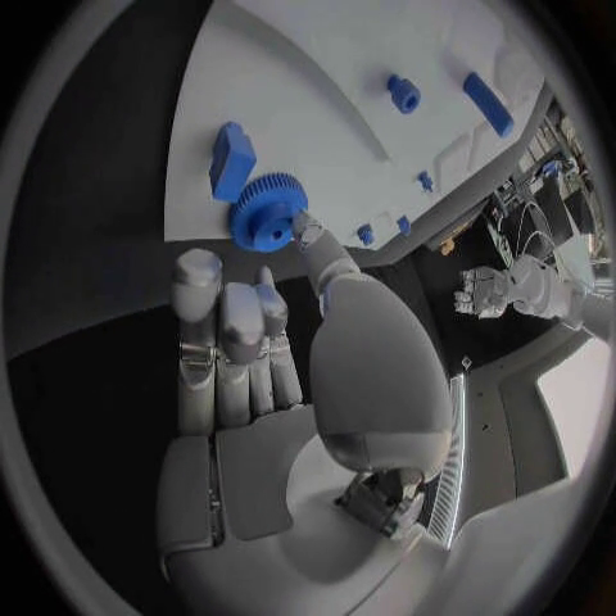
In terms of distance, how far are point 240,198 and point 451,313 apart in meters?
2.97

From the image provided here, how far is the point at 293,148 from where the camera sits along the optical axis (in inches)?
3.53

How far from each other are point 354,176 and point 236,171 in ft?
0.37

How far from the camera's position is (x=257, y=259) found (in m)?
0.20

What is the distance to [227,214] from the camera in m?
0.12

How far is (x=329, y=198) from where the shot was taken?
0.15 m

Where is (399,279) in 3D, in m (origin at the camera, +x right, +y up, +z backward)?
(1.007, 0.237, -1.628)

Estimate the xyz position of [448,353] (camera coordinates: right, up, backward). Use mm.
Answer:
(2290, -579, -2121)

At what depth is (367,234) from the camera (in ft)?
0.73

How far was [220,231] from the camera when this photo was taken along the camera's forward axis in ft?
0.41

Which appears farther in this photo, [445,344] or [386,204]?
[445,344]

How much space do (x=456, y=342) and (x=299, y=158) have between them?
3.07m

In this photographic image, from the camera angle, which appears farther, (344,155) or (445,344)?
(445,344)

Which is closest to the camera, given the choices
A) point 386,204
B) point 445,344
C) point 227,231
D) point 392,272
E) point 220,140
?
point 220,140

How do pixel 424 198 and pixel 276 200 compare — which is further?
pixel 424 198

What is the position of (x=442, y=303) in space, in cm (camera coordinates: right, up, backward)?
(209.6, 4.9, -211.5)

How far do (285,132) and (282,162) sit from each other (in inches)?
0.73

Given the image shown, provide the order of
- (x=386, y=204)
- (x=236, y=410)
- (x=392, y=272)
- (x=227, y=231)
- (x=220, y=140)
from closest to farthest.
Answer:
(x=220, y=140) < (x=236, y=410) < (x=227, y=231) < (x=386, y=204) < (x=392, y=272)

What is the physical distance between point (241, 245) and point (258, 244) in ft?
0.06

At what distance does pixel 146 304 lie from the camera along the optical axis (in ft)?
0.51

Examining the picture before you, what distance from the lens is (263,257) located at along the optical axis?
7.98 inches

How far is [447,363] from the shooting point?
2.14 metres

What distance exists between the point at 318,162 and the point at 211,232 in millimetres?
92
